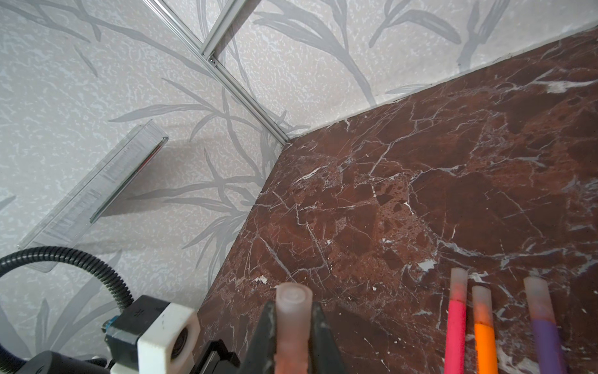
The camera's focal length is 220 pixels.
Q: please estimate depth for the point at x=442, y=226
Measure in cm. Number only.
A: 31
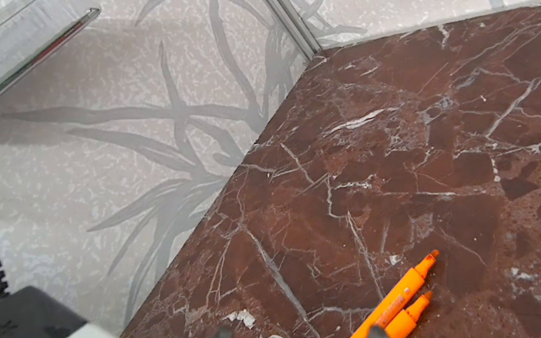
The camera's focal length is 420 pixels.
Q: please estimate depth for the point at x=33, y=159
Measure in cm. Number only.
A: 62
